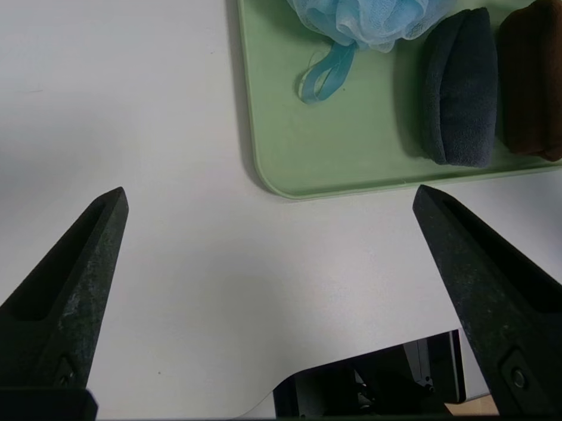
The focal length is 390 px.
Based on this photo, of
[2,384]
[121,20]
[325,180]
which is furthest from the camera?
[325,180]

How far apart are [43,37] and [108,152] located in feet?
0.284

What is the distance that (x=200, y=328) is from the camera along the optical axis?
0.288 meters

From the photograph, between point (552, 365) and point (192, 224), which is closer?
point (552, 365)

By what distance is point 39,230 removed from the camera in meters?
0.243

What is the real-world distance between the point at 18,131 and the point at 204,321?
18.7 centimetres

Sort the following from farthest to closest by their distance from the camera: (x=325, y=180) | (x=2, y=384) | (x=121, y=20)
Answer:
1. (x=325, y=180)
2. (x=121, y=20)
3. (x=2, y=384)

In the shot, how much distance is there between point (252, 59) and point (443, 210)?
0.743ft

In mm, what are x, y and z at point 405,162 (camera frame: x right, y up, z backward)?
(108, 42, -351)

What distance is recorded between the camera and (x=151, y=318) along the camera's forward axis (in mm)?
274

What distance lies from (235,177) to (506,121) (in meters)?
0.263

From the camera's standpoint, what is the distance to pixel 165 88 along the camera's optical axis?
27.2 centimetres

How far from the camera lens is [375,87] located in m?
0.337

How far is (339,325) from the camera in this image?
333 mm

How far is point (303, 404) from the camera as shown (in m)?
0.451

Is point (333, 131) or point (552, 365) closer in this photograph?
point (552, 365)

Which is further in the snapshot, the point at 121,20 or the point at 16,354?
the point at 121,20

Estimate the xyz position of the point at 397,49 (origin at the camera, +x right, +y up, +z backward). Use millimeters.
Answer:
(100, 140, -345)

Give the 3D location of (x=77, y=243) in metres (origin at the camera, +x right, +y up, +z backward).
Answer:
(-0.050, -0.008, -0.090)

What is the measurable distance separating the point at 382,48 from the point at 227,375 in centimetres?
28.0

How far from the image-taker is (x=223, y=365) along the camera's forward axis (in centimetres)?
29.6

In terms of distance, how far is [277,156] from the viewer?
306 mm
